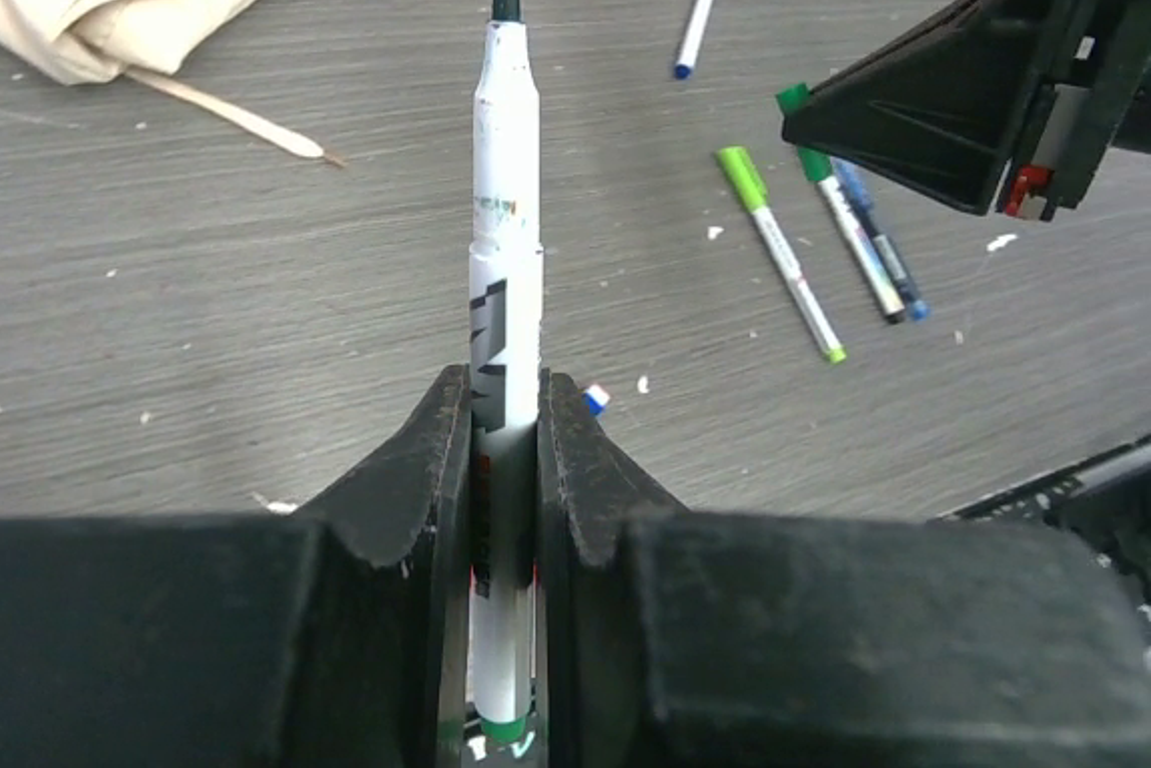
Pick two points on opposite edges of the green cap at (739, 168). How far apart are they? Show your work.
Real size ≈ 4.2 cm
Edges: (727, 146), (761, 208)
Apparent size = √((761 - 727)² + (208 - 146)²) = 71 px
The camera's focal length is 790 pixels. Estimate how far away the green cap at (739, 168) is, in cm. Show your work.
Distance = focal length · real size / apparent size = 790 · 4.2 / 71 = 46.7 cm
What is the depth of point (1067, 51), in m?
0.228
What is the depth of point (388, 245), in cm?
38.7
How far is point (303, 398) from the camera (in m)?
0.353
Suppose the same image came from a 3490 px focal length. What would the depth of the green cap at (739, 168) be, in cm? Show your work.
Distance = focal length · real size / apparent size = 3490 · 4.2 / 71 = 206.5 cm
